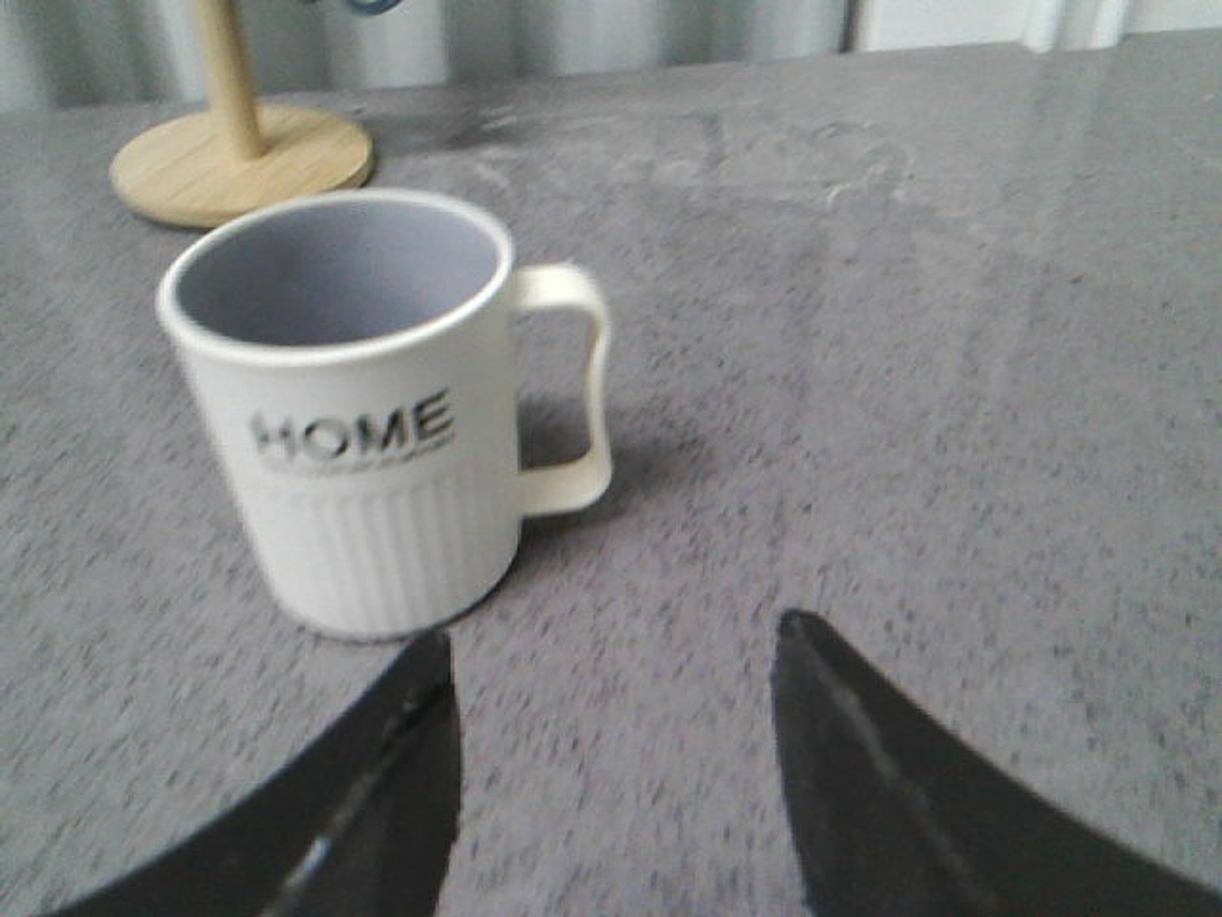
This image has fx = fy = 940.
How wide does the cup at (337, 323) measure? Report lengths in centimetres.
The breadth of the cup at (337, 323) is about 10.3 cm.
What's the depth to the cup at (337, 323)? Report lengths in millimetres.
Along the camera's viewing axis, the cup at (337, 323) is 274 mm out.
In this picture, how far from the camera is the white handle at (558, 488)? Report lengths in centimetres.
The camera sees the white handle at (558, 488) at a depth of 29.3 cm.
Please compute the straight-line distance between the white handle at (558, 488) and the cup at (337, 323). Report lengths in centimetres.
From the white handle at (558, 488) to the cup at (337, 323) it is 8.2 cm.
